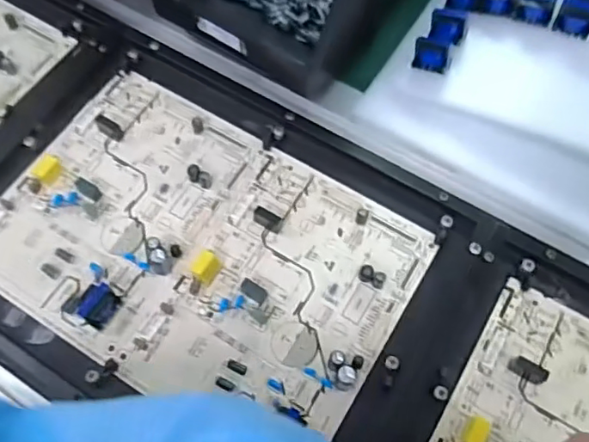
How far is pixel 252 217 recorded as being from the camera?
419mm

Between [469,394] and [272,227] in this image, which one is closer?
[469,394]

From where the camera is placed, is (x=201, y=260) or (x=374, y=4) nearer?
(x=201, y=260)

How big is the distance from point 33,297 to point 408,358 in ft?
0.84

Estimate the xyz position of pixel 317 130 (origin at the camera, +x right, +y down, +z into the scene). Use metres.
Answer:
(0.018, -0.070, 0.447)

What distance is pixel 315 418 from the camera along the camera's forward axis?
1.186ft

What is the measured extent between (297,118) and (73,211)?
7.20 inches

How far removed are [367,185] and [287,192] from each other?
0.195 feet

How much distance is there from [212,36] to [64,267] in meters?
0.20

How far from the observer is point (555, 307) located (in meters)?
0.40

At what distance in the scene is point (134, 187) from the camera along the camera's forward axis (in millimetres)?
428

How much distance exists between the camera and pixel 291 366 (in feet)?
1.24

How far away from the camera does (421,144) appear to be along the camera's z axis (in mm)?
432

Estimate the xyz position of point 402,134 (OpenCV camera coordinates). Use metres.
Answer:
(0.081, -0.065, 0.436)

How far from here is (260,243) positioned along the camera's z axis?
0.41m

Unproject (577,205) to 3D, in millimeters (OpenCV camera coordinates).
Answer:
(193, -11, 402)

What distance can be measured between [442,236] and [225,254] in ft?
0.50

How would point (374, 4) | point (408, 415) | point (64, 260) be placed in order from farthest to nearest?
point (374, 4)
point (64, 260)
point (408, 415)

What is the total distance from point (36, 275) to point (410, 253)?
263mm

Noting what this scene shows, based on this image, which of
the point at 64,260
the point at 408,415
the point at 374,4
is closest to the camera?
the point at 408,415

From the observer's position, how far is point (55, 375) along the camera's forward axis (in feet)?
1.20

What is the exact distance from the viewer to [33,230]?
40.9cm
